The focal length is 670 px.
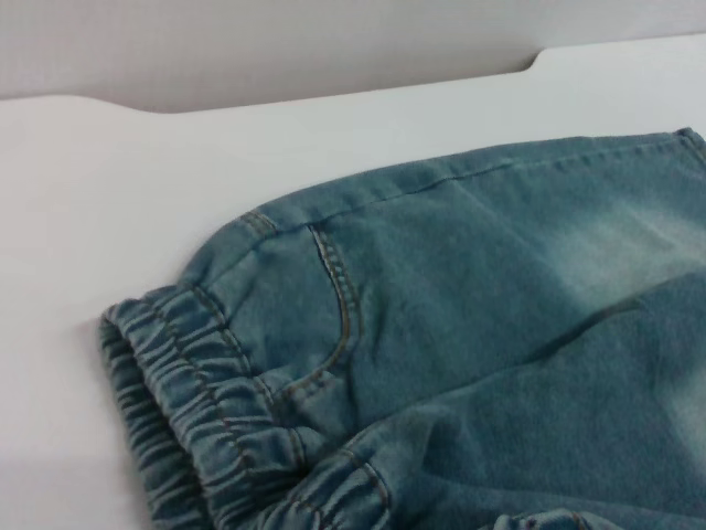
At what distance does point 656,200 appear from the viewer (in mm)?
456

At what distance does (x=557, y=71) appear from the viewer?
1.779 ft

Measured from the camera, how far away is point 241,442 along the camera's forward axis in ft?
0.842

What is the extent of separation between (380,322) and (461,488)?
8.5cm

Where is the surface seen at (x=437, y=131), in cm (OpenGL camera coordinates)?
(6.1, 8.9, -44.2)

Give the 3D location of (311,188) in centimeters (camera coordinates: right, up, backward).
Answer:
(-1.8, 4.3, -36.4)

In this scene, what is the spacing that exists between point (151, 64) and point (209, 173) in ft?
0.232

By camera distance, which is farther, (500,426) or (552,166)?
(552,166)

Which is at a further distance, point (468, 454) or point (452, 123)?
point (452, 123)

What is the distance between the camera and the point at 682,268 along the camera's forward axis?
0.422 metres

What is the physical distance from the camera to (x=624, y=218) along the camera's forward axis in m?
0.433

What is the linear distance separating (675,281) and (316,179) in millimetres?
220

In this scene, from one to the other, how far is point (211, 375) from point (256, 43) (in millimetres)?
213

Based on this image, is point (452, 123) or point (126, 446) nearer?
point (126, 446)

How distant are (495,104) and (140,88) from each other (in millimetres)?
247

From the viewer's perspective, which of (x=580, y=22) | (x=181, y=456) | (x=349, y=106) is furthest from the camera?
(x=580, y=22)

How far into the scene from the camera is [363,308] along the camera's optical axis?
0.327 metres

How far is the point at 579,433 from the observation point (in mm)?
312

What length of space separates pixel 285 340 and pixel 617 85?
402 millimetres

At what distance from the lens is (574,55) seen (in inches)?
22.32

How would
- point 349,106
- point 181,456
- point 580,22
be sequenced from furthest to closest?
point 580,22, point 349,106, point 181,456

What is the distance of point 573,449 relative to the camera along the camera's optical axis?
1.003 ft

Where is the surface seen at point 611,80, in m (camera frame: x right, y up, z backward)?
(0.221, 0.155, -0.561)
